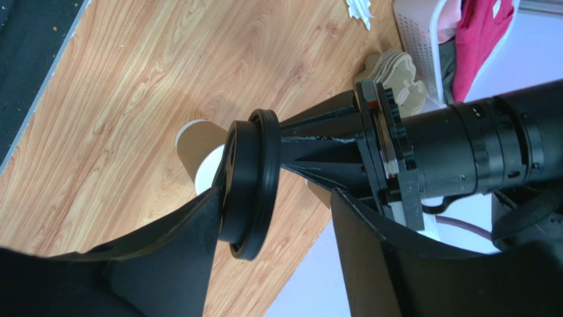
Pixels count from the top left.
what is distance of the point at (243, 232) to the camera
approx. 137 millimetres
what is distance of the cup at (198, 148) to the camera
approx. 319 millimetres
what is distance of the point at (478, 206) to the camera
approx. 624 millimetres
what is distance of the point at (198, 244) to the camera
approx. 97 millimetres
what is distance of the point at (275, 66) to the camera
approx. 415 millimetres
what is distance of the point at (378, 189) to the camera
approx. 180 millimetres
